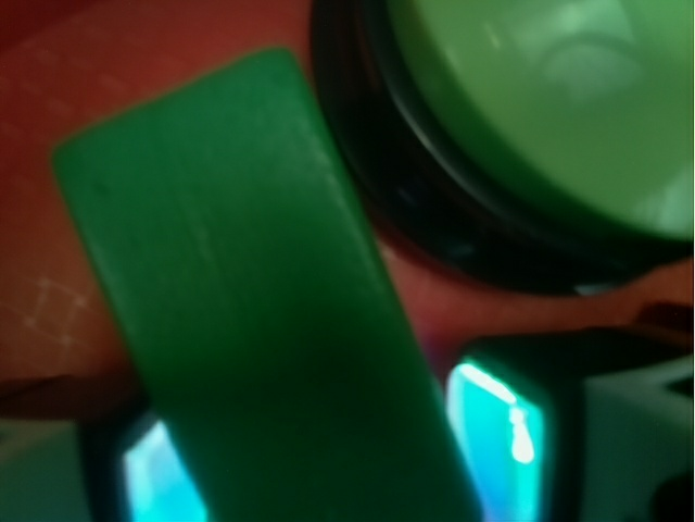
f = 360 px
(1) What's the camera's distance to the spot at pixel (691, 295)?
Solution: The depth is 7.4 centimetres.
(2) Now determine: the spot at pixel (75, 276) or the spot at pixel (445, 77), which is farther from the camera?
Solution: The spot at pixel (75, 276) is more distant.
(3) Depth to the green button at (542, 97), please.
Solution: I'd estimate 3.7 centimetres.
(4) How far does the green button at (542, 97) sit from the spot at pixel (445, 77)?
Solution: I get 1.1 centimetres.
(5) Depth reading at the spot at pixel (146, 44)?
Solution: Roughly 6.5 centimetres.
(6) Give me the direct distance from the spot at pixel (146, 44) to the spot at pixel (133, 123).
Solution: Close to 4.0 centimetres.
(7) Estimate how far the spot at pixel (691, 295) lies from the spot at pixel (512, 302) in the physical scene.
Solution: ~4.7 centimetres
